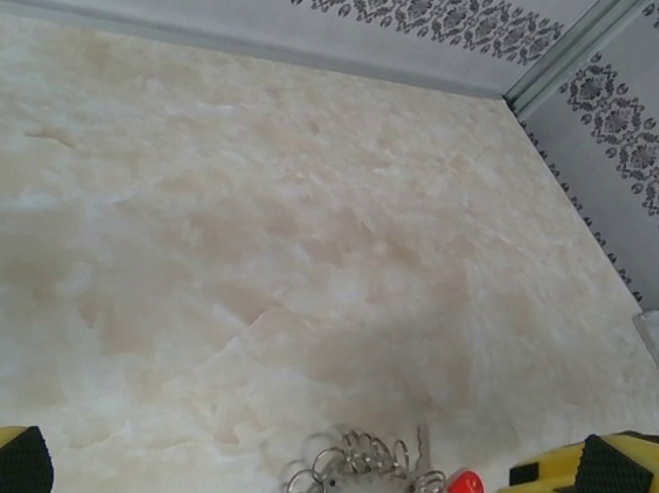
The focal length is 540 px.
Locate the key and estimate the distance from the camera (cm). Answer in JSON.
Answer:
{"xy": [424, 447], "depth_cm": 35.9}

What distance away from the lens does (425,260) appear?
471 millimetres

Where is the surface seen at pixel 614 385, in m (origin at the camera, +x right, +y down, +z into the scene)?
(0.271, 0.133, 0.515)

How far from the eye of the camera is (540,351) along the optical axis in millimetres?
484

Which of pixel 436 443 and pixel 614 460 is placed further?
pixel 436 443

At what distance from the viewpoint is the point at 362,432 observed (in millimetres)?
340

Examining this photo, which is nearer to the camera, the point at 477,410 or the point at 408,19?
the point at 477,410

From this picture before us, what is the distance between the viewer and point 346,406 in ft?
1.13

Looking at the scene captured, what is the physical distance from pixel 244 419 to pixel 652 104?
666mm

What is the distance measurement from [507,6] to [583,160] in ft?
0.81

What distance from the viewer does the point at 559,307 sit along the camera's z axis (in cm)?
54.0

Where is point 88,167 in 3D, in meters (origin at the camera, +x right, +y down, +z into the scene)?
(-0.156, -0.051, 0.342)

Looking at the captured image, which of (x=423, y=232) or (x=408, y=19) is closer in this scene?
(x=423, y=232)

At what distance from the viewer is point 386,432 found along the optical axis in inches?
13.73

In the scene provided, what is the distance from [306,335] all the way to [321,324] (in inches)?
0.63

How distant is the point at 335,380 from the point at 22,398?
0.18 m

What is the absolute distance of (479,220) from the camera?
55.2 centimetres

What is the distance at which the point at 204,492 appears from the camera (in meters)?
0.27
